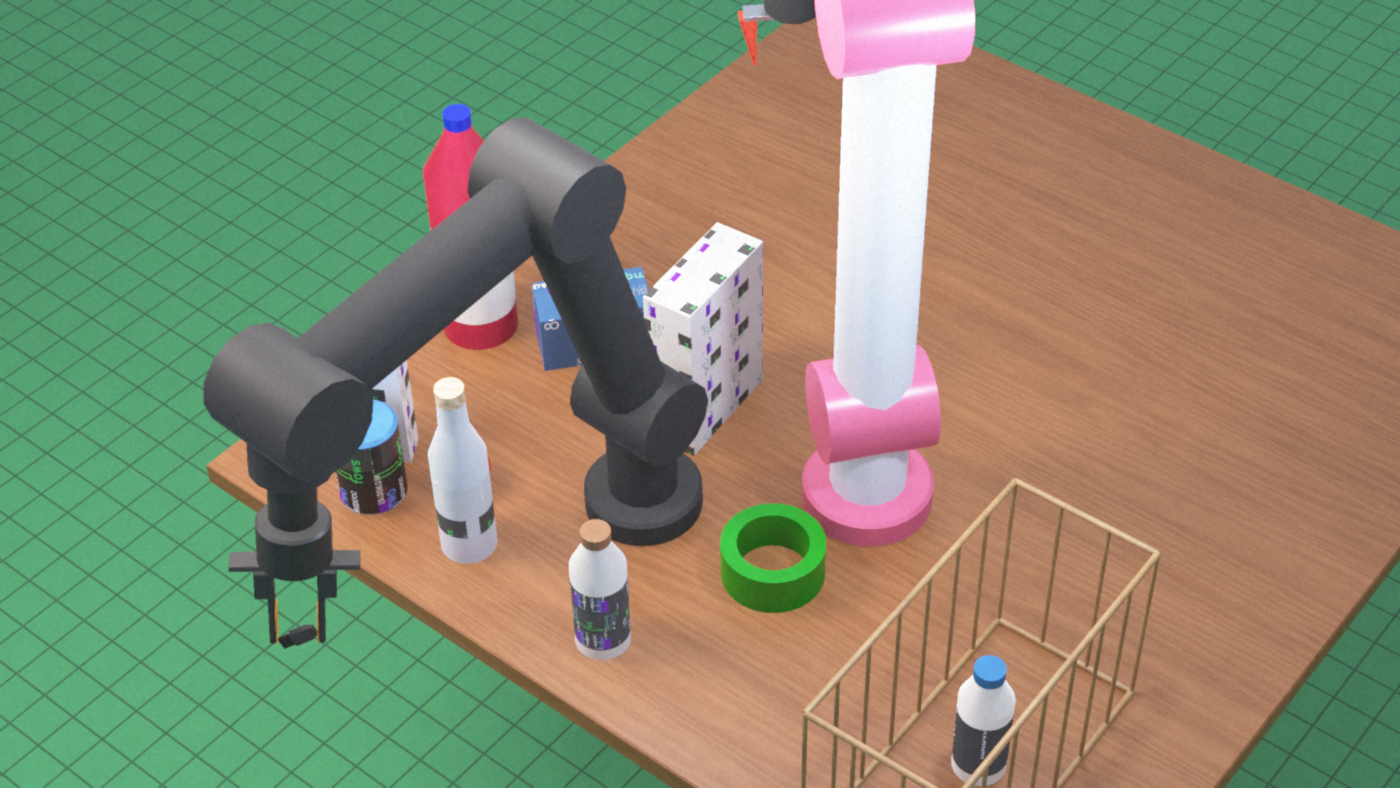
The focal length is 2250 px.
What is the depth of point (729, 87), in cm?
295.9
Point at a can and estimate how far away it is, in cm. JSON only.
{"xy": [375, 467], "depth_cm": 237.6}
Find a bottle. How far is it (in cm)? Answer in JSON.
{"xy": [460, 479], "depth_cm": 228.7}
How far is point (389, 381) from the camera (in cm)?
239.6
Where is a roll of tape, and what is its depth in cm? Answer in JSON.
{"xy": [773, 583], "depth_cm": 229.0}
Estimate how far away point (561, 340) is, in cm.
255.4
